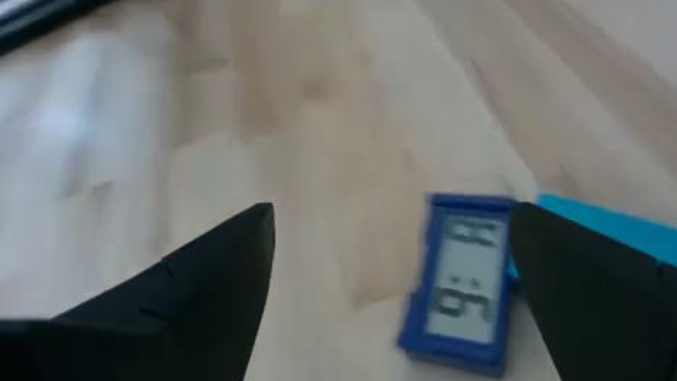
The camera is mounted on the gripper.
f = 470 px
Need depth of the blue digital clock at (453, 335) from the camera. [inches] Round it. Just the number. 6
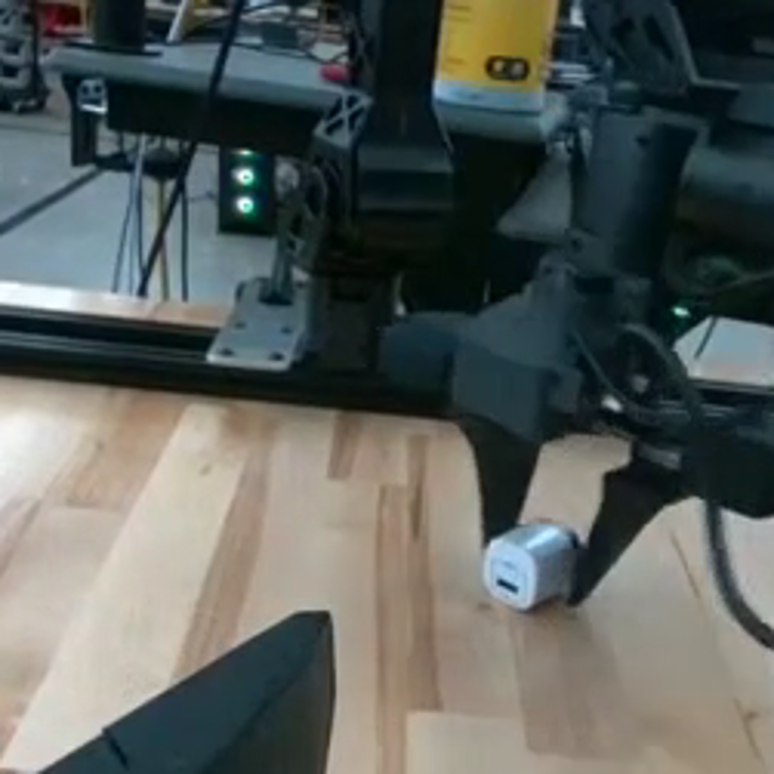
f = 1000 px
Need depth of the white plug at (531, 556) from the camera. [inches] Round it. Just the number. 17
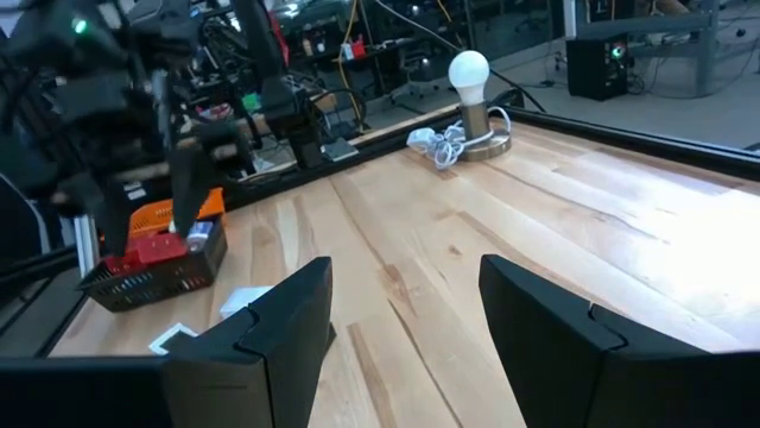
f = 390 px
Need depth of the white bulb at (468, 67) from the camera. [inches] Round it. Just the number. 23
